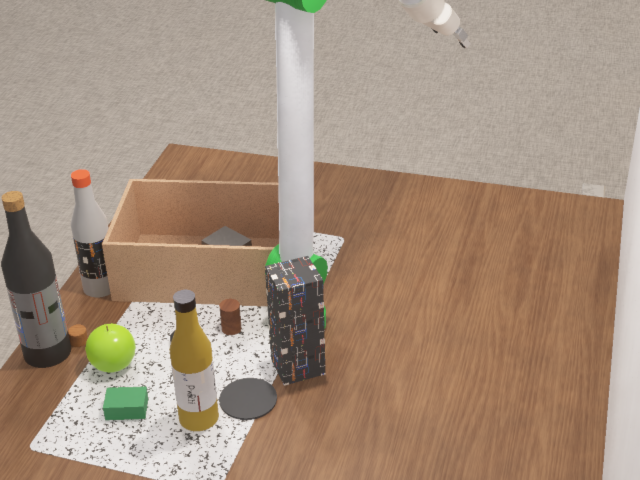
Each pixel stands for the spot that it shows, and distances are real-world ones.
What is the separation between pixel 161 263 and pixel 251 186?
0.763ft

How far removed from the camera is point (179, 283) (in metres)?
1.796

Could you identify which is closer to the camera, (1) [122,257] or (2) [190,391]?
(2) [190,391]

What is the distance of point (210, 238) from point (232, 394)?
0.345 m

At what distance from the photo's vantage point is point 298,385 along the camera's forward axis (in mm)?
1654

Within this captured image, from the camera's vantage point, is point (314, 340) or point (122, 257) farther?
point (122, 257)

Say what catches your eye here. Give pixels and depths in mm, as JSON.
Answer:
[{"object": "cylinder", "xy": [77, 335], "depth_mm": 1723}, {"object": "block", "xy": [125, 403], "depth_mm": 1592}]

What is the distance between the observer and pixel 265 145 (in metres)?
3.672

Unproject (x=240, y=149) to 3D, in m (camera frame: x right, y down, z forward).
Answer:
(-0.271, -0.309, 3.654)

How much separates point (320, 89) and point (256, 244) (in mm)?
2124

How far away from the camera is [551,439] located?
1.551 meters

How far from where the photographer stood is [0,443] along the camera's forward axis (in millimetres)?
1569

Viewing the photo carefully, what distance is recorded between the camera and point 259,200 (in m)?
1.918

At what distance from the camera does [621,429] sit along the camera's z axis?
125.7 centimetres

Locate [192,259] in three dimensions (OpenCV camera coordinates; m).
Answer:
(-0.210, 0.032, 1.764)

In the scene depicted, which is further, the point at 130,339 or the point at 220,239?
the point at 220,239

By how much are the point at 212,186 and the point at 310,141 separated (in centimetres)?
39.7

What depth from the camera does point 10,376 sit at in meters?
1.685
